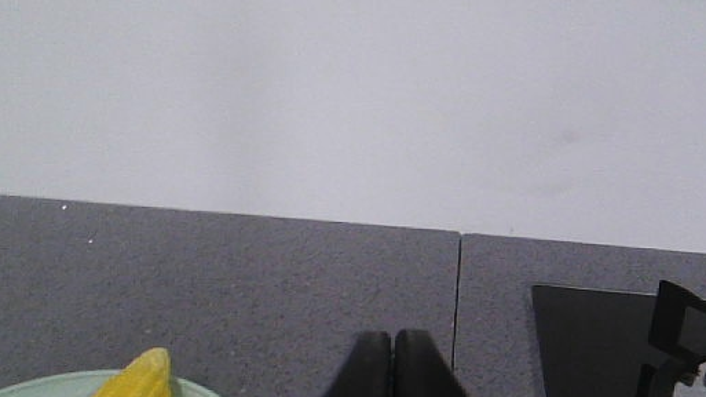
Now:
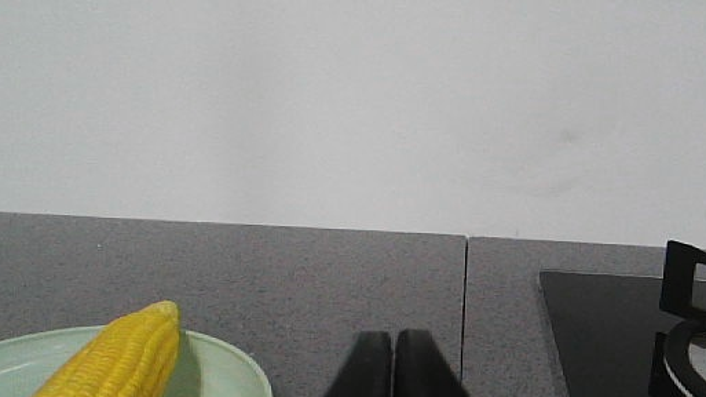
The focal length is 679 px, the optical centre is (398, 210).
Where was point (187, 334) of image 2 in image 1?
[179, 382]
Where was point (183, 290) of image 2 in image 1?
[176, 303]
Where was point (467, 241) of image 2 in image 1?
[460, 240]
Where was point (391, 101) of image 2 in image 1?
[387, 100]
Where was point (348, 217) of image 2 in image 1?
[342, 210]
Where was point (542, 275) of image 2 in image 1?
[534, 289]
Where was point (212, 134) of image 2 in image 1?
[203, 126]
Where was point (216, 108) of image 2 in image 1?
[207, 100]
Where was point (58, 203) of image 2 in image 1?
[47, 187]
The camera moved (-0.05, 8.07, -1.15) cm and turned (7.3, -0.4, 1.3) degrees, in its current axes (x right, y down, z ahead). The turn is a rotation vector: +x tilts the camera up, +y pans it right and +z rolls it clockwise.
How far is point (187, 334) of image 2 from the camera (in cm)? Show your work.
In image 1: (179, 382)
Lens distortion: small
With the camera's turn undone = (179, 382) rotated by (-7.3, 0.4, -1.3) degrees = (180, 482)
Disparity in y = 482 − 334 = 148 px
Pixels from centre = 482 − 210 = 272 px
Depth = (focal length × move down − pixels from centre × move ahead) / disparity = (679 × 8.07 − 272 × (-1.15)) / 148 = (5479.53 − (-312.8)) / 148 = 5792.33 / 148 = 39.1 cm
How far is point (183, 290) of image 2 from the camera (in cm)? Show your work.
In image 1: (176, 303)
Lens distortion: small
With the camera's turn undone = (176, 303) rotated by (-7.3, 0.4, -1.3) degrees = (179, 398)
Disparity in y = 398 − 290 = 108 px
Pixels from centre = 398 − 210 = 188 px
Depth = (focal length × move down − pixels from centre × move ahead) / disparity = (679 × 8.07 − 188 × (-1.15)) / 108 = (5479.53 − (-216.2)) / 108 = 5695.73 / 108 = 52.7 cm
